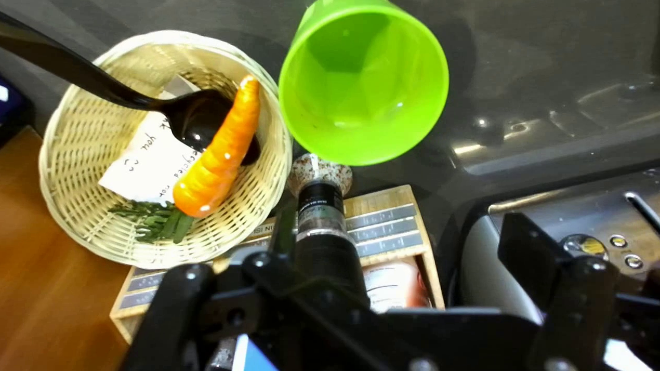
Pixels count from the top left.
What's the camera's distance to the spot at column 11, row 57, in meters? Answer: Around 0.285 meters.
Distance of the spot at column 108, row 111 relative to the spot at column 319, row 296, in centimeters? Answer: Around 26.9 centimeters.
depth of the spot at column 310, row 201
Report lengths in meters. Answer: Around 0.313 meters.
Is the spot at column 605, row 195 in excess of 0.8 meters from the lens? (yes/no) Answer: No.
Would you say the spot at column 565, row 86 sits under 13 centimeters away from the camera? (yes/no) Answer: No.
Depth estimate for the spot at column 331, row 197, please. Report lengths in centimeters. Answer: Around 31.4 centimeters.
